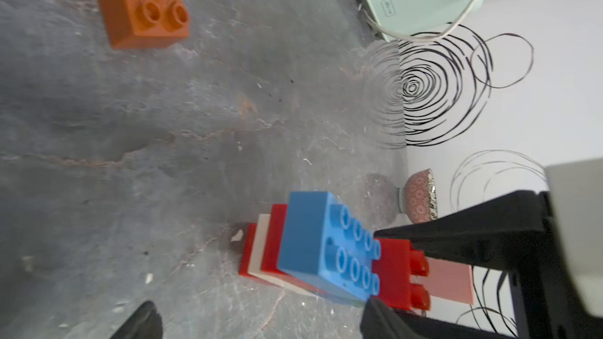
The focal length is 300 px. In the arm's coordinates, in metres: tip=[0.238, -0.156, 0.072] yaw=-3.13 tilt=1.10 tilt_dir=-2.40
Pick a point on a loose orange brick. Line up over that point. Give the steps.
Loose orange brick: at (140, 2)
Going straight down, the gripper lands at: (137, 278)
Offset right in the image ≈ -0.019 m
Offset up in the image ≈ 0.109 m
Image right, in the arm's axes = (cos(yaw), sin(yaw)) = (cos(-3.13), sin(-3.13)) = (-1.000, -0.012)
Image up, in the arm's axes = (-sin(yaw), cos(yaw)) = (0.012, -1.000)
Move = offset right * image right + offset up * image up = -0.019 * (-1.000, -0.012) + 0.109 * (0.012, -1.000) = (0.020, -0.109) m
Goal = tip + move = (0.238, -0.156) + (0.020, -0.109) = (0.258, -0.265) m
Distance to move = sqrt(0.020^2 + (-0.109)^2) = 0.111 m
Lined up before moving (within 0.02 m)? 0.111 >= 0.02, so no
